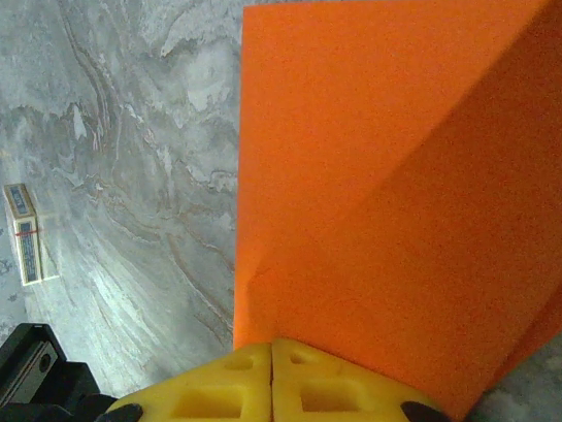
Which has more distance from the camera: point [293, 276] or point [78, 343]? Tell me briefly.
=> The farther one is point [78, 343].
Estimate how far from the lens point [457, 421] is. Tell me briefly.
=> Its depth is about 65 mm.
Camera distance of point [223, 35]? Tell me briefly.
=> Its depth is about 95 mm.
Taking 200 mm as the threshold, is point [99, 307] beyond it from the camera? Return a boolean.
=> True
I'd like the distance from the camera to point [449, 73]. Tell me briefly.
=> Maybe 54 mm.
